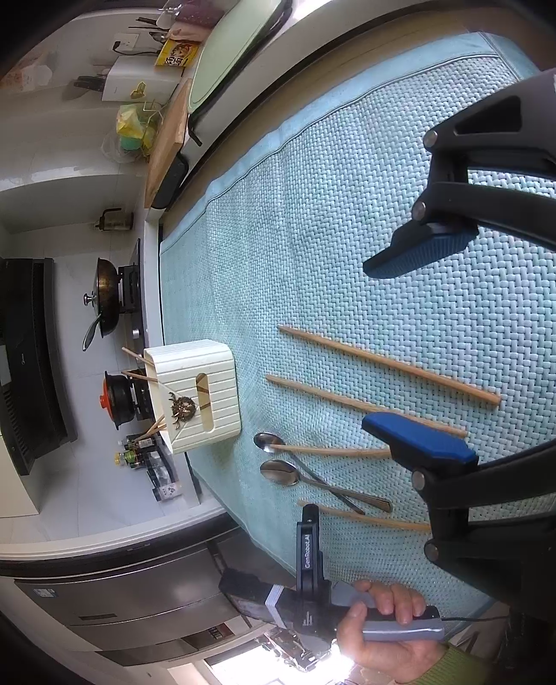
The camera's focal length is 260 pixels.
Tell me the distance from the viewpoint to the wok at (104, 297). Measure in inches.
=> 29.4 inches
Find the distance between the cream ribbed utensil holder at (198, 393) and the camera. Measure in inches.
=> 14.6 inches
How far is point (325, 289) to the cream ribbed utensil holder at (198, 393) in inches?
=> 9.8 inches
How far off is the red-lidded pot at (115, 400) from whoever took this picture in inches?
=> 33.0 inches
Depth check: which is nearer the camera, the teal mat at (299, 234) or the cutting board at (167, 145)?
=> The teal mat
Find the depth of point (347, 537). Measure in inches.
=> 10.4 inches
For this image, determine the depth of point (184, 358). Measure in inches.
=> 14.0 inches
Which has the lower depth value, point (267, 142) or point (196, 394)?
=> Point (267, 142)
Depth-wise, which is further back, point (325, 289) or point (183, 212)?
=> Point (183, 212)
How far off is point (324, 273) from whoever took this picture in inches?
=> 9.4 inches
